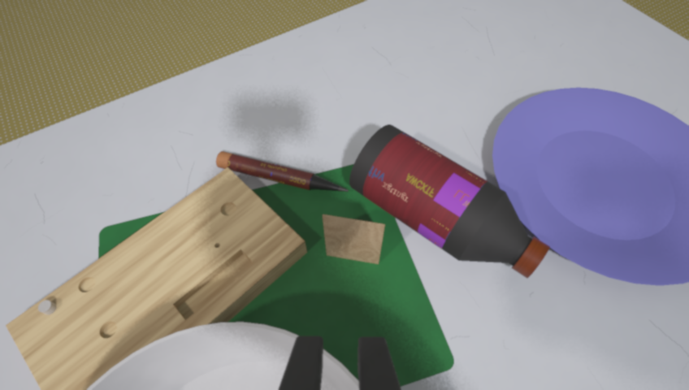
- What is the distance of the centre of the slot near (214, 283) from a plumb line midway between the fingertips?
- ~0.133 m.
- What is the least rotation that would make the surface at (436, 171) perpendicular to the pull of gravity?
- ~0 deg.
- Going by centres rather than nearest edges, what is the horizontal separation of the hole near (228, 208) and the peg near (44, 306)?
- ~0.148 m.
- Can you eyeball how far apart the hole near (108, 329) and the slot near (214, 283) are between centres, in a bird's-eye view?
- ~0.080 m.
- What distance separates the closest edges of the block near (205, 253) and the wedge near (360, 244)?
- ~0.017 m.
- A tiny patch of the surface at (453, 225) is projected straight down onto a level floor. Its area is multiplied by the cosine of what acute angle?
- ~51 deg.
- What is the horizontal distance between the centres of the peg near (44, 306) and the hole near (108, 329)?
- ~0.051 m.
